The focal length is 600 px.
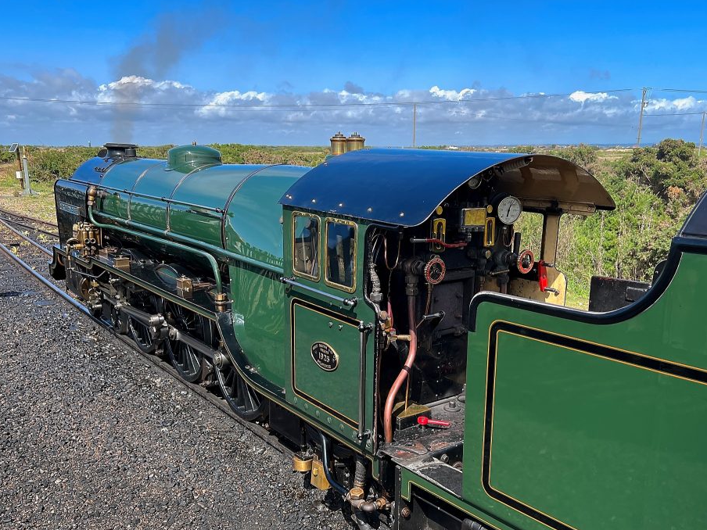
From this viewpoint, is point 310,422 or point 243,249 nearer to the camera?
point 310,422

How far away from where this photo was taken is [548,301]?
4.87m

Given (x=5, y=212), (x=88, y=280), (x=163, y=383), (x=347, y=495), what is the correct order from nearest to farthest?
(x=347, y=495), (x=163, y=383), (x=88, y=280), (x=5, y=212)

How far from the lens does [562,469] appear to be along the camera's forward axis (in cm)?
272

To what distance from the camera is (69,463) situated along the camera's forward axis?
522cm

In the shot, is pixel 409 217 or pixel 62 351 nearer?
pixel 409 217

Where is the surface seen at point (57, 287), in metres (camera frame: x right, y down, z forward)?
(-5.65, 0.42, 11.26)

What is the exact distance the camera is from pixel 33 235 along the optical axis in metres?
16.6

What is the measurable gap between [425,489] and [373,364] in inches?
31.6

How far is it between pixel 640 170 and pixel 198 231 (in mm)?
18925

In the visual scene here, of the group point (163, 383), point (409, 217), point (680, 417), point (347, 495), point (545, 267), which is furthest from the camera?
point (163, 383)

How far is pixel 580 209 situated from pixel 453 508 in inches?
96.9

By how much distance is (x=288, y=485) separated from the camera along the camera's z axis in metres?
4.91

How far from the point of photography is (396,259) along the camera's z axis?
3894mm

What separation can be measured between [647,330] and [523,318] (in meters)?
0.58

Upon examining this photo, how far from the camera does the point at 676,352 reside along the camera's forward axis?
2.26 meters

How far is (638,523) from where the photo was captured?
8.13ft

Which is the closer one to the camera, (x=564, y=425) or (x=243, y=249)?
(x=564, y=425)

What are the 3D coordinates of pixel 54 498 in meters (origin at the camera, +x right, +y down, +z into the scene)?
(-2.39, 1.87, 4.70)

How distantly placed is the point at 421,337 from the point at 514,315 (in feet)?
4.95

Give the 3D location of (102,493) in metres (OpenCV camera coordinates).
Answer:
(-2.03, 1.85, 4.76)

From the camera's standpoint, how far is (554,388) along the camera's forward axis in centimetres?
270

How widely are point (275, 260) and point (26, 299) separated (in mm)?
7517
